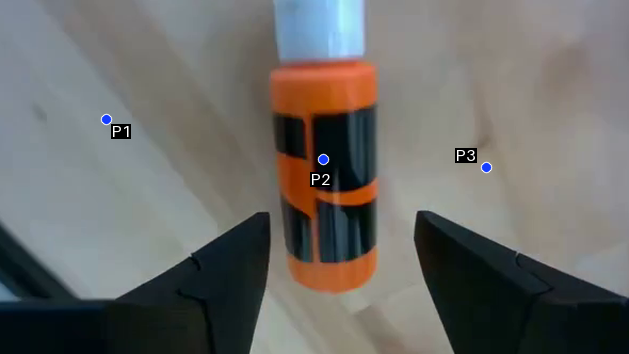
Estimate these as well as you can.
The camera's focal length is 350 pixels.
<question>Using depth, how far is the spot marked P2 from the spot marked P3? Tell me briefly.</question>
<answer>Around 8.9 centimetres, point to point.</answer>
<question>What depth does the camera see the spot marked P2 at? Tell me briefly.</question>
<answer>Roughly 9.0 centimetres.</answer>
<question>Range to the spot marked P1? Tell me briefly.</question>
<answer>Depth: 12.6 centimetres.</answer>
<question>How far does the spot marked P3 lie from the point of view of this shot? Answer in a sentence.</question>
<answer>Its depth is about 14.5 centimetres.</answer>
